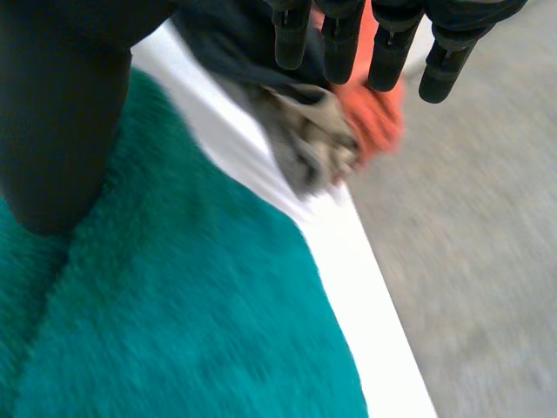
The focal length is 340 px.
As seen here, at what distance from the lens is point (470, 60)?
29.66 inches

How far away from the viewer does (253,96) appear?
435 millimetres

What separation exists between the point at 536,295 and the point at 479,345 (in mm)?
117

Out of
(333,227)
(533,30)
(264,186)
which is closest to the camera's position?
(264,186)

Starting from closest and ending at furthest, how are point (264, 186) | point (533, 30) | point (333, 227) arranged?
point (264, 186), point (333, 227), point (533, 30)

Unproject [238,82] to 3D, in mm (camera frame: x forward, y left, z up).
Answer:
(407, 45, 147)

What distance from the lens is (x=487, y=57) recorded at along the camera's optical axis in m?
0.732

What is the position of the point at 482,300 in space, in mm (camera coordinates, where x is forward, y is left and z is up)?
(568, -346, -158)

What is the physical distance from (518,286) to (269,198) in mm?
454

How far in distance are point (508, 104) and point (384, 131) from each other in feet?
1.275

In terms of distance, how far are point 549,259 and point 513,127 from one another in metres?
0.259

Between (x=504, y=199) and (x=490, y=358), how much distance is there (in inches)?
10.66

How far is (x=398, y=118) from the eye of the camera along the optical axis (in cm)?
45.3

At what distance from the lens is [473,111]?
0.705m

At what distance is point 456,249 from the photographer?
0.622m

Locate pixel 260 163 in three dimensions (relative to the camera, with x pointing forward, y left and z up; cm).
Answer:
(40.4, 1.7, 5.0)

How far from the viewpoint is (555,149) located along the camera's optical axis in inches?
23.32

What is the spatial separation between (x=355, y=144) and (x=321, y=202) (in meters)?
0.114

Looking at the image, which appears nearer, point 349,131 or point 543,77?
point 349,131

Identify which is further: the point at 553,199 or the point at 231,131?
the point at 553,199

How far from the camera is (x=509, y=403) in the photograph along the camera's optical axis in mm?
500

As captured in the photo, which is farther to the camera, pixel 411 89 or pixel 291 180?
pixel 411 89

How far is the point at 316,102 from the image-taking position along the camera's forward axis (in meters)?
0.400
